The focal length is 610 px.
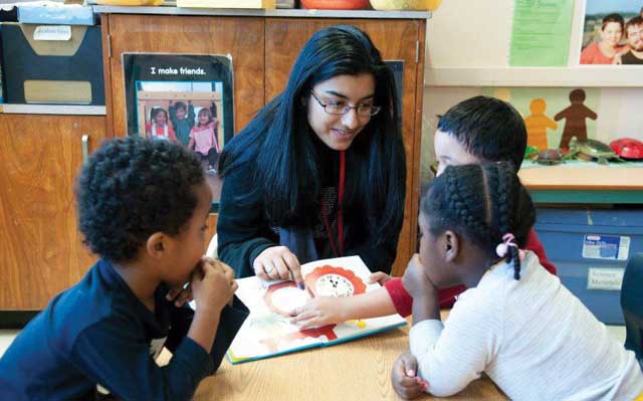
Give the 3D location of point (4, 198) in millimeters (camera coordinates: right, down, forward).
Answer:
(-1280, -8, 2482)

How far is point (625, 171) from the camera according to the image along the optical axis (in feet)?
8.84

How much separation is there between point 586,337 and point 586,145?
223 centimetres

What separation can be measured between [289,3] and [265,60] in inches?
9.8

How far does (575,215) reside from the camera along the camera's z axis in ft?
8.46

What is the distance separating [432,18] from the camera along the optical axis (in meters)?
2.83

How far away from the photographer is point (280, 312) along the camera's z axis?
1186 mm

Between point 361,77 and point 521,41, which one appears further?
point 521,41

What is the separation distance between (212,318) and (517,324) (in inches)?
17.9

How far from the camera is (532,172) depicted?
2.67 metres

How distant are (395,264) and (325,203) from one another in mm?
1072

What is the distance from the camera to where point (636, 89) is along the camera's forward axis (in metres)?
2.96

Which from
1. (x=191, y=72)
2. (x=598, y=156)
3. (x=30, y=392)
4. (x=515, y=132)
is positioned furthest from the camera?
(x=598, y=156)

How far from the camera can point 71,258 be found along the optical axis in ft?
8.45

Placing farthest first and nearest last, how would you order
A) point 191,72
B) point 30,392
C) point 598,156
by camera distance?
point 598,156 > point 191,72 > point 30,392

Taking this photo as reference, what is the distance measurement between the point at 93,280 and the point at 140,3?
1.69 metres

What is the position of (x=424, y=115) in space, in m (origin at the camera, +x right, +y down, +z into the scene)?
(0.50, -0.41, 2.97)

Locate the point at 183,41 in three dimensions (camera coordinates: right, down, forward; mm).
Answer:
(-526, -604, 2340)

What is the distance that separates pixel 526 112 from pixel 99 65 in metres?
1.94

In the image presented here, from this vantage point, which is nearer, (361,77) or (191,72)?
(361,77)

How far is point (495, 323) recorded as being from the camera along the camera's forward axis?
2.94ft

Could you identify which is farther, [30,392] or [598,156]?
[598,156]

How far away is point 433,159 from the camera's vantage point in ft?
9.88
